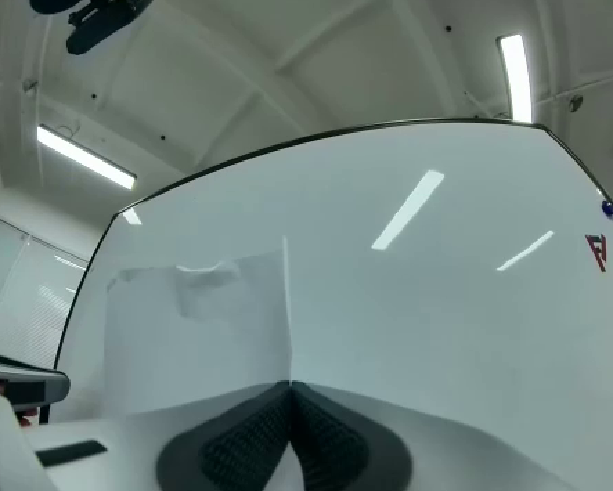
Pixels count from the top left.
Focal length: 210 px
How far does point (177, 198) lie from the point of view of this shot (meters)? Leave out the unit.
0.44
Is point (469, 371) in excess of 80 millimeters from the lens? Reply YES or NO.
YES.
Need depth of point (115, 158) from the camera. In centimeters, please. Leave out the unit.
223
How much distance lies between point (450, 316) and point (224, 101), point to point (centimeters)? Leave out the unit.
286
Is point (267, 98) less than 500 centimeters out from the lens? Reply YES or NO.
YES.
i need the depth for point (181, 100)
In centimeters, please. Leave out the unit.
203
